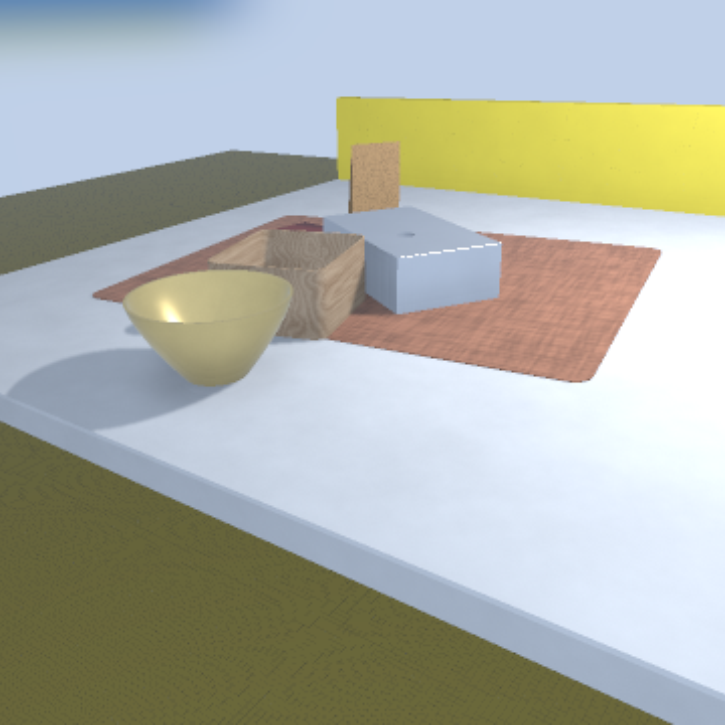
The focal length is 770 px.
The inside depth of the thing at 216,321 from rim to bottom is 6 centimeters.
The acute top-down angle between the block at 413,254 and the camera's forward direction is 23°.
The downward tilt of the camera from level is 24°.
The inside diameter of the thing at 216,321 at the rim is 13 centimeters.
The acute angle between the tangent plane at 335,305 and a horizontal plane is 90°.
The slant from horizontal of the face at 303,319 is 90°.
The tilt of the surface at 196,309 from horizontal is 59°.
